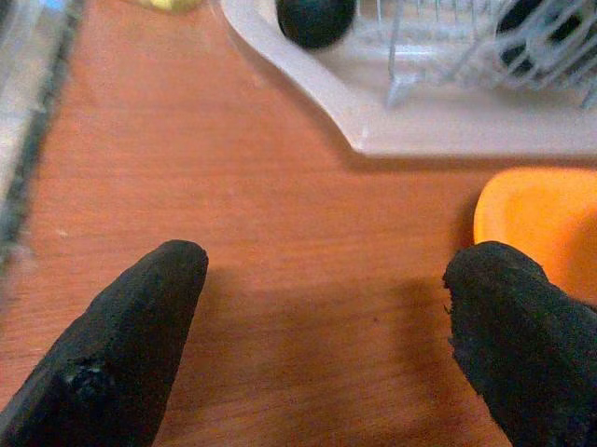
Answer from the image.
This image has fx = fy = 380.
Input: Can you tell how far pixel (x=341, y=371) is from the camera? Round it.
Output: Approximately 4 inches.
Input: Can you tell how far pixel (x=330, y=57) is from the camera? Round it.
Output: Approximately 9 inches.
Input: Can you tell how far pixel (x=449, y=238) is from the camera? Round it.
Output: Approximately 6 inches.
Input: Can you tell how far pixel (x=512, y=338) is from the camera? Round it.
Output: Approximately 3 inches.
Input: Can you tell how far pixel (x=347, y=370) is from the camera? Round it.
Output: Approximately 5 inches.
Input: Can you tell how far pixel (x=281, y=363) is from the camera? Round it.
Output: Approximately 4 inches.
